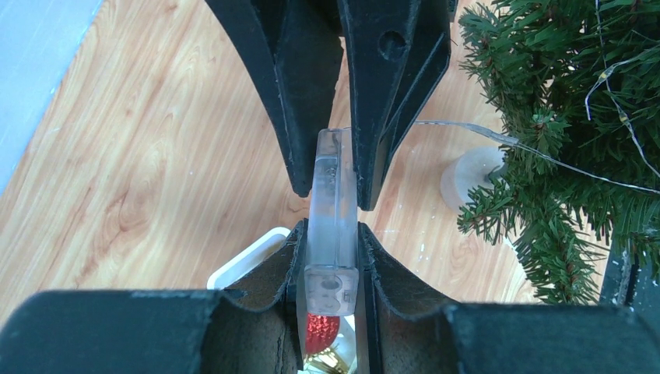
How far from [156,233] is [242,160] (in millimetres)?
131

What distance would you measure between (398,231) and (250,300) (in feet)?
1.11

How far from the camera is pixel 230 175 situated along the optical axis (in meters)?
0.40

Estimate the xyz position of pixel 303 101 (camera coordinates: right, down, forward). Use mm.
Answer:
(-13, -35, 132)

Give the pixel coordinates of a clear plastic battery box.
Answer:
(333, 209)

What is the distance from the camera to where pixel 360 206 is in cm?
15.2

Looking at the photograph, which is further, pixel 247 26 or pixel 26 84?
pixel 26 84

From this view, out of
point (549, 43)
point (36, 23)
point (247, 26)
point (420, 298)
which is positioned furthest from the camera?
point (36, 23)

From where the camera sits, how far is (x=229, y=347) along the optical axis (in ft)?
0.14

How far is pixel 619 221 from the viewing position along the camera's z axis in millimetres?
159

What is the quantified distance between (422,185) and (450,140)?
0.219ft

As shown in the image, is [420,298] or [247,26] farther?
[247,26]

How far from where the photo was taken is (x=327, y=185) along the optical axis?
0.13 meters

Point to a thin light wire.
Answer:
[484,132]

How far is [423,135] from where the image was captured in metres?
0.41

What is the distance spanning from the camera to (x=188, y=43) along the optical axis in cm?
43.0

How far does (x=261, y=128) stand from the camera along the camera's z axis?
41.4 centimetres

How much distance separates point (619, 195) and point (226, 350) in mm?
188

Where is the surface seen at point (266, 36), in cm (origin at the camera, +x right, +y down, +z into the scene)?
(-2.2, -5.0, 10.8)
